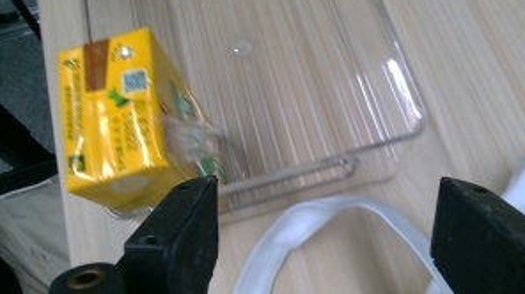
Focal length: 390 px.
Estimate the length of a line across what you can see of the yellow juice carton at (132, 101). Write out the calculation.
Physical size: about 7.4 cm
Edge pixels: (127, 33), (140, 208)
Size in the image = sqrt((140 - 127)^2 + (208 - 33)^2) = 175 px
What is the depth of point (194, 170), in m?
0.17
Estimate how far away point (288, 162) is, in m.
0.26
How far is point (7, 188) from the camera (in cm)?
47.3
